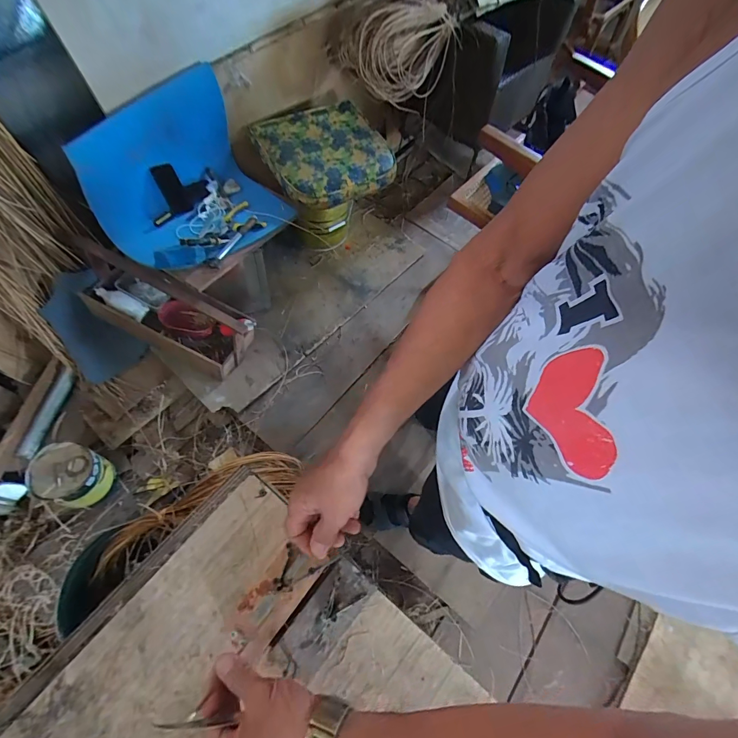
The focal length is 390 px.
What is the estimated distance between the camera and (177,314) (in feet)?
4.801

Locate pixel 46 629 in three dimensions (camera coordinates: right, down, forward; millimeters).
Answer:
(-970, 784, 1180)

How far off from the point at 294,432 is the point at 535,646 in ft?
3.258

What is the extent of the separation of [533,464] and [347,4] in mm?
1703

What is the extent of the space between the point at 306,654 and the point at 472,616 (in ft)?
3.077

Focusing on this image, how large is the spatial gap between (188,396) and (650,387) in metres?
1.455

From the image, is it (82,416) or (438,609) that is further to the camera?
(82,416)

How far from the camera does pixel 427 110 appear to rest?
146.2 centimetres

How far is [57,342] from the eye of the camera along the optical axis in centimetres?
133.0

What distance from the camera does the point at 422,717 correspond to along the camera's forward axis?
323 millimetres

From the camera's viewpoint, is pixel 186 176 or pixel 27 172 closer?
pixel 27 172

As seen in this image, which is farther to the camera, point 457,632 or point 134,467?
point 134,467

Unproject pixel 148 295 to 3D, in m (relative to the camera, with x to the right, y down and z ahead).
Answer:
(-0.791, -0.265, 1.402)

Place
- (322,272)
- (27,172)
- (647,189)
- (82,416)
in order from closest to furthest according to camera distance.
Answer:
(647,189) < (27,172) < (82,416) < (322,272)

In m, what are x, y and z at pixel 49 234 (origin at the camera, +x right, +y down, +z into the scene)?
(-1.007, -0.422, 1.232)

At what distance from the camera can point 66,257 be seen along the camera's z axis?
128.9 centimetres

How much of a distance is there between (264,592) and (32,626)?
1.256 metres

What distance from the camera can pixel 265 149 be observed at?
137.6 centimetres

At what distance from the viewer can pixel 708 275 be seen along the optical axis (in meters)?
0.177

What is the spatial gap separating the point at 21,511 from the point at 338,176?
158.6 cm

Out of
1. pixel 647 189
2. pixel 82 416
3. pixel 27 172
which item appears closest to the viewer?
pixel 647 189

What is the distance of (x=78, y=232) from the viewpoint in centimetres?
131.0

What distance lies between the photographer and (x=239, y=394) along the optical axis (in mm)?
1400
